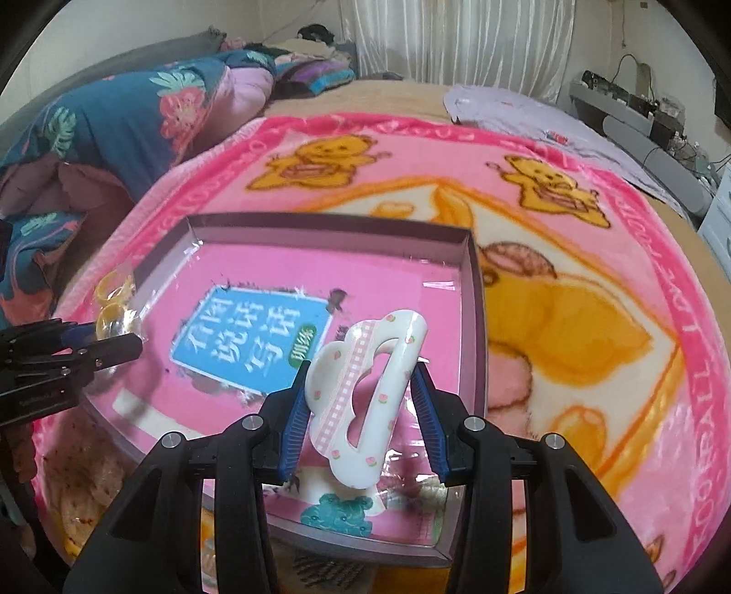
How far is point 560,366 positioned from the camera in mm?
167

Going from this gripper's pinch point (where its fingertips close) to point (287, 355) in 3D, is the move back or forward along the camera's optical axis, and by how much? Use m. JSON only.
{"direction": "forward", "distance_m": 0.055}

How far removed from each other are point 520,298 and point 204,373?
25.7 centimetres

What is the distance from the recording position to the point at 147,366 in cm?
18.1

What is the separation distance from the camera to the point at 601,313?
0.629ft

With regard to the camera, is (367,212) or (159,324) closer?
(159,324)

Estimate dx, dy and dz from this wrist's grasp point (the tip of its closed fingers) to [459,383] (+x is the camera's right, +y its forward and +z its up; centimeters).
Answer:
(6.1, 3.7, -1.6)

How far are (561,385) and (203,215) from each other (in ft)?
1.21

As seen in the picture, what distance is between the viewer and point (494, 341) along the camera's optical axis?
18.9cm

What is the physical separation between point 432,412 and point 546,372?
0.464 ft

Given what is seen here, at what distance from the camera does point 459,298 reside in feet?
0.69

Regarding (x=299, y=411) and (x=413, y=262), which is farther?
(x=413, y=262)

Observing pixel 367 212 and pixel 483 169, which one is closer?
pixel 367 212

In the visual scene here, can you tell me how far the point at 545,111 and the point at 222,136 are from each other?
4.203ft

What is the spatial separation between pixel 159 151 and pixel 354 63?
7.365 feet

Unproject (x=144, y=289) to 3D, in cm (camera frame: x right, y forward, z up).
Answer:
(-22.3, 22.3, 1.2)

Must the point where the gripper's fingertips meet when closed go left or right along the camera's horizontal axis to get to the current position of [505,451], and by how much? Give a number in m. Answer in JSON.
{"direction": "right", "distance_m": 0.037}

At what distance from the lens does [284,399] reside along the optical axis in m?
0.09

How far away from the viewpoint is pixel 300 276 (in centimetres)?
23.7

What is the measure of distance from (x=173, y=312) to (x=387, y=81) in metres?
1.48

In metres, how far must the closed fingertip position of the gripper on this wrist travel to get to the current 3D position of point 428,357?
0.07

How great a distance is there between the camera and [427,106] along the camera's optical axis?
0.69 m

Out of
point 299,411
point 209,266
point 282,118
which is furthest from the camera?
point 282,118

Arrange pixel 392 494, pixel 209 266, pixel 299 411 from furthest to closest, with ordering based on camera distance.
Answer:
1. pixel 209 266
2. pixel 392 494
3. pixel 299 411

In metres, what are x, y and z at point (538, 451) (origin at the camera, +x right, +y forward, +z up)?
(0.051, 0.060, -0.043)

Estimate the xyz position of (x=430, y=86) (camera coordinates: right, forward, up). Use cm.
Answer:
(32.0, 101.7, 101.2)

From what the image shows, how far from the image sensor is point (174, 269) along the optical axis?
260 mm
